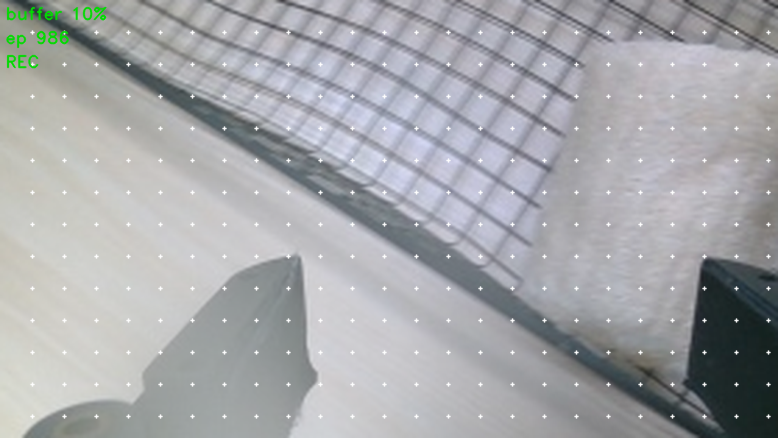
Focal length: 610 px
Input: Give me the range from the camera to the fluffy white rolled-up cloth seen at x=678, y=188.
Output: ~5.6 inches
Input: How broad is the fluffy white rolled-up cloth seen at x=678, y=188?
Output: ~2.3 inches
